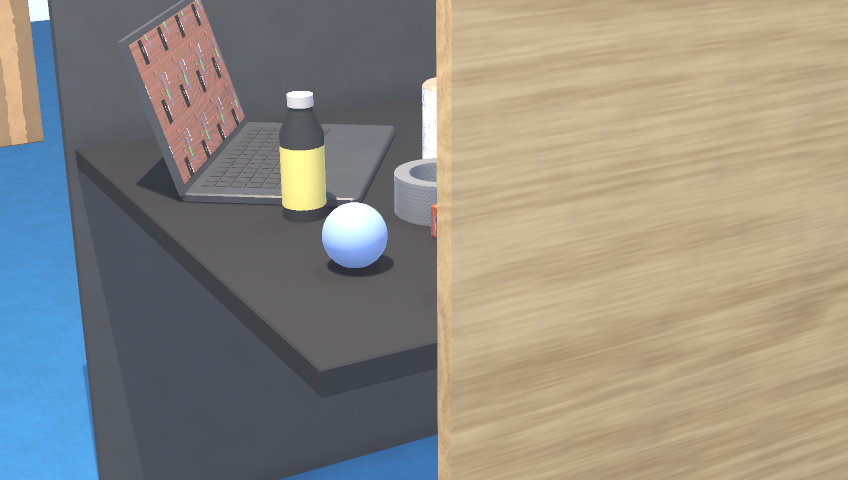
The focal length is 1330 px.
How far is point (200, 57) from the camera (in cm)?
177.8
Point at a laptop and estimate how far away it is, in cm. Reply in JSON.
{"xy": [219, 123], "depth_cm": 178.3}
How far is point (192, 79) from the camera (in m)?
1.73
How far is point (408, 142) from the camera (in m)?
1.84
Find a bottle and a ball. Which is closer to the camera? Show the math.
Bottle: at (302, 161), depth ≈ 151.4 cm
Ball: at (354, 235), depth ≈ 136.6 cm
Compare the depths: 136.6 < 151.4
Closer: ball
